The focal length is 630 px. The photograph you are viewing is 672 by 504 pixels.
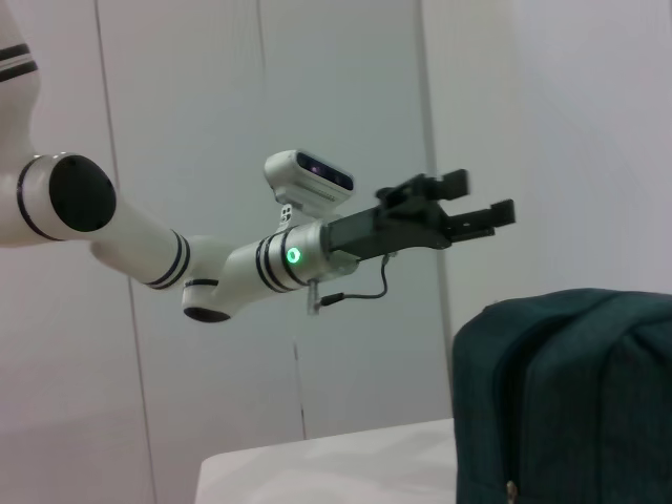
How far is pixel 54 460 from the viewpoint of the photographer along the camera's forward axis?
1542 millimetres

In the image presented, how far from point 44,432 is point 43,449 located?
0.045 m

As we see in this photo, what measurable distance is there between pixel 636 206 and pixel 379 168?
0.806m

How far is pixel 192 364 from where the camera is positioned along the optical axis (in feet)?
5.059

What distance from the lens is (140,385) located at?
1537 millimetres

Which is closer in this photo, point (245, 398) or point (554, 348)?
point (554, 348)

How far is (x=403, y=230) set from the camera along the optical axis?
0.578 meters

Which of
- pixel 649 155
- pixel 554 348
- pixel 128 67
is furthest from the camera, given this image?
pixel 128 67

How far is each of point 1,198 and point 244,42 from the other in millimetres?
1026

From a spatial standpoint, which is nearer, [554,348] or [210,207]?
[554,348]

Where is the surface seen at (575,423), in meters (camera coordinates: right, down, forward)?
(0.124, 0.090, 0.341)

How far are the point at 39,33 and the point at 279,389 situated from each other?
986 mm

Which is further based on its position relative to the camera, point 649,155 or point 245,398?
point 245,398

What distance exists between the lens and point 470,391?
367mm

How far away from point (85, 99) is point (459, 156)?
85.4 cm

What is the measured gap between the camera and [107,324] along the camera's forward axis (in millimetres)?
1520

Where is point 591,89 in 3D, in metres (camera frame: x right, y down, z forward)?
(0.320, -0.211, 0.825)

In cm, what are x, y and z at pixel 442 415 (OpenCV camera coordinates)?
(24.7, 40.0, 158.2)

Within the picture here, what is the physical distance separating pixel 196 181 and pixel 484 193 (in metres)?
0.682

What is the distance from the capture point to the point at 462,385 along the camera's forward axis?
0.373m

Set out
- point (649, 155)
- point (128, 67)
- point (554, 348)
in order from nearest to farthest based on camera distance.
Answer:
point (554, 348) → point (649, 155) → point (128, 67)

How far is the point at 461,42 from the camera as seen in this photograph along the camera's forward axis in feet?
4.015

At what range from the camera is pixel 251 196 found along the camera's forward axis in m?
1.511
